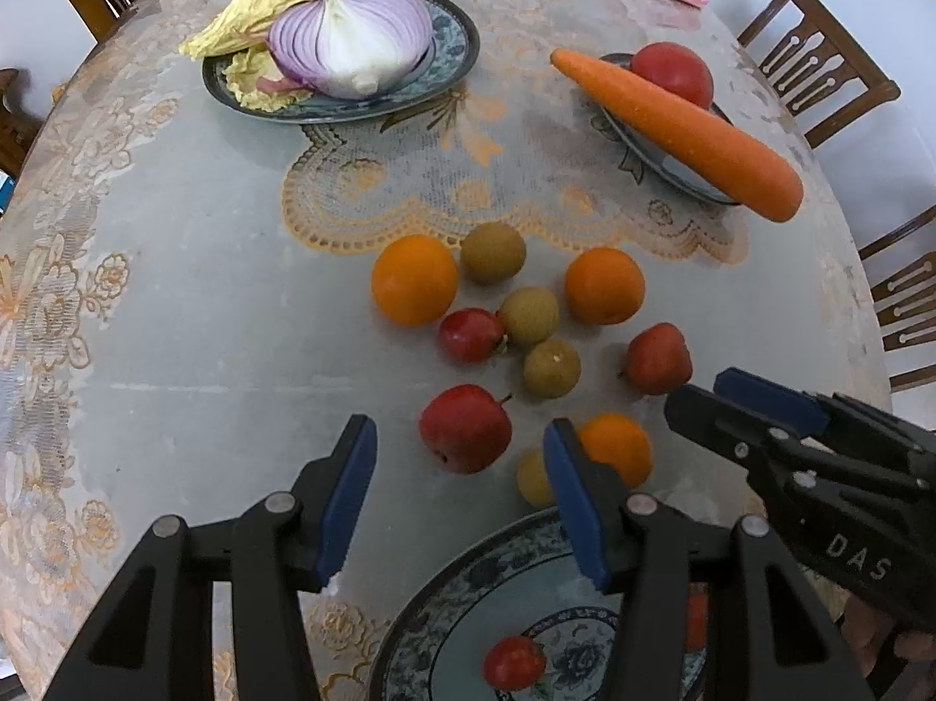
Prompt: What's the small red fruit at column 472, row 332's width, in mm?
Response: Approximately 23 millimeters.

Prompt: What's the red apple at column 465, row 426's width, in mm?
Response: Approximately 29 millimeters.

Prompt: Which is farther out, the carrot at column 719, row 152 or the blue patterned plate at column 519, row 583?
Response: The carrot is more distant.

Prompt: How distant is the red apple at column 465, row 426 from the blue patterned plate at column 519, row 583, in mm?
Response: Somewhere around 74 millimeters.

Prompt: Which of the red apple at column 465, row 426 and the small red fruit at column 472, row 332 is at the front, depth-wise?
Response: The red apple is closest.

